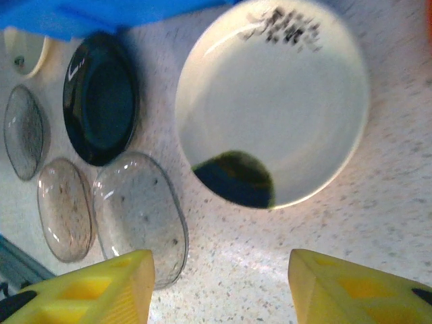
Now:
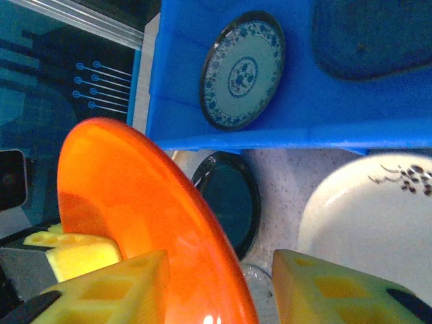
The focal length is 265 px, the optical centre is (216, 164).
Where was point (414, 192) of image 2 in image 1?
[276, 41]
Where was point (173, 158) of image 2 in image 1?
[44, 59]
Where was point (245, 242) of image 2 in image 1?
[125, 135]
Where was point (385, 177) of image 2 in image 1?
[253, 30]
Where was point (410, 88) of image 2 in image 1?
out of view
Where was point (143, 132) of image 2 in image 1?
[5, 34]
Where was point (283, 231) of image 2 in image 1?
[164, 114]
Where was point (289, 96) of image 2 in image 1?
out of view
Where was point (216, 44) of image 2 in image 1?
out of view
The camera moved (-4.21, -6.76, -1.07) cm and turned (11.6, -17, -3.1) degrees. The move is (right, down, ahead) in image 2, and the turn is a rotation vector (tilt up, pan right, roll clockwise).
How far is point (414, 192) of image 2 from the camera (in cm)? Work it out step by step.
In image 1: (276, 41)
Lens distortion: small
Corrected for the turn = (276, 41) rotated by (-11.6, 17, 3.1) degrees = (365, 97)
Disparity in y = 97 - 192 = -95 px
Pixels from centre = 97 - 164 = -67 px
Depth = (focal length * move down - pixels from centre * move ahead) / disparity = (265 * (-6.76) - (-67) * (-1.07)) / (-95) = (-1791.4 - 71.69) / (-95) = -1863.09 / (-95) = 19.6 cm
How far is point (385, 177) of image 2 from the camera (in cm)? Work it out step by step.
In image 1: (253, 30)
Lens distortion: small
Corrected for the turn = (253, 30) rotated by (-11.6, 17, 3.1) degrees = (339, 88)
Disparity in y = 88 - 177 = -89 px
Pixels from centre = 88 - 164 = -76 px
Depth = (focal length * move down - pixels from centre * move ahead) / disparity = (265 * (-6.76) - (-76) * (-1.07)) / (-89) = (-1791.4 - 81.32) / (-89) = -1872.72 / (-89) = 21.0 cm
